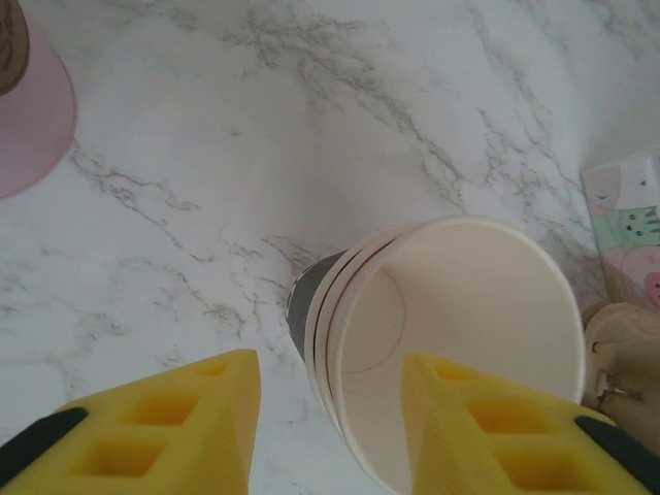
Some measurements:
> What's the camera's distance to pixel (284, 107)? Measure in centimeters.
The depth is 25.5 cm.
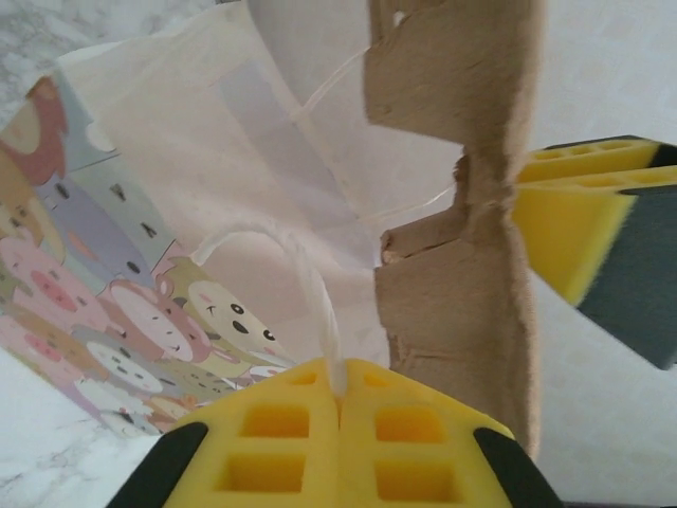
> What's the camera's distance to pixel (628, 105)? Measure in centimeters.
The depth is 47.8 cm.
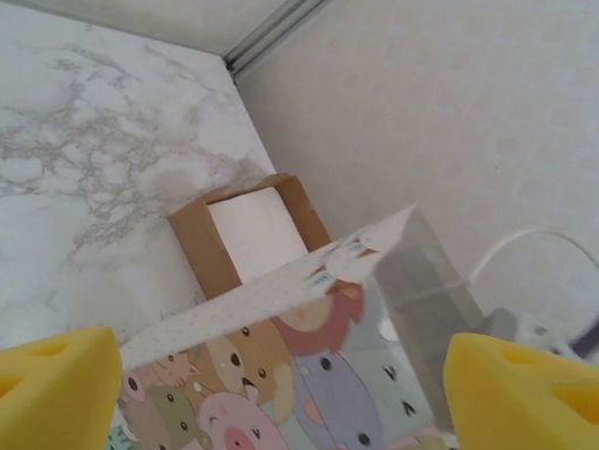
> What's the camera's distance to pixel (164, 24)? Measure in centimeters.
The depth is 61.9 cm.
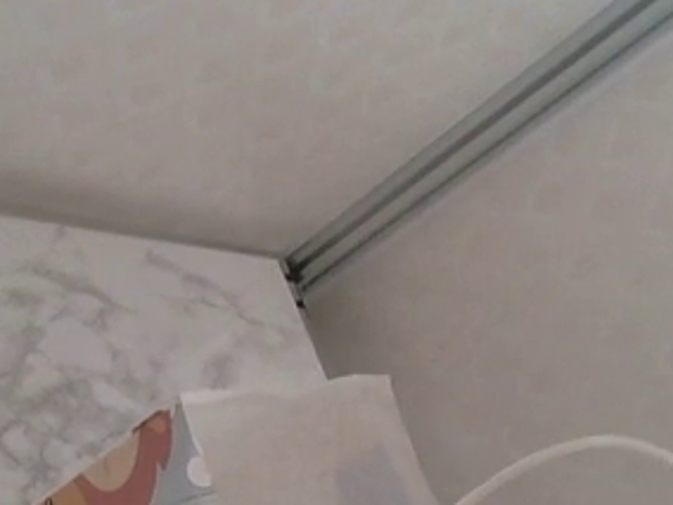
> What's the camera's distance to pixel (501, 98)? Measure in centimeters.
The depth is 81.7 cm.
